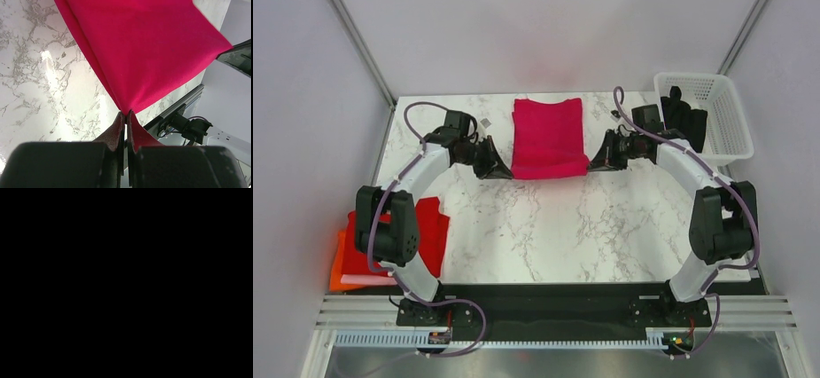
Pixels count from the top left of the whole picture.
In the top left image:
**Which is further into the scene, pixel column 216, row 145 or pixel column 88, row 80? Tell me briefly.**
Pixel column 216, row 145 is deeper.

**How far from the camera would you say the cloth at column 149, row 54 is, in cm? Roughly is fine. Tell me briefly.**
Depth: 18cm.

**Pixel column 214, row 115 is less than 40cm from camera, true? (yes/no)**
No.

**In this picture, how far from the camera is pixel column 56, row 94, in cm? Roughly is fine. Tell me briefly.**
23cm, roughly.

**How far is pixel column 230, row 128 from where the picture was taken, in cm? Roughly is fine. Tell me briefly.**
Close to 80cm.

